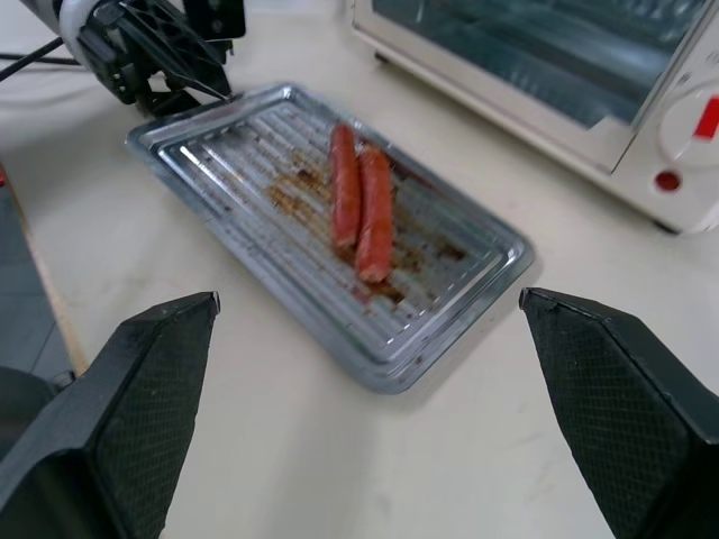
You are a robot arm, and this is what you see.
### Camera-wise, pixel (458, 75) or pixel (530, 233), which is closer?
Pixel (530, 233) is nearer the lens.

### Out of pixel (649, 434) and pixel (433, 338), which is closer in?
That would be pixel (649, 434).

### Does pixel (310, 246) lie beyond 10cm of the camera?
yes

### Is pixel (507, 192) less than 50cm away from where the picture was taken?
yes

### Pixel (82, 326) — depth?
It's about 23.5cm away.

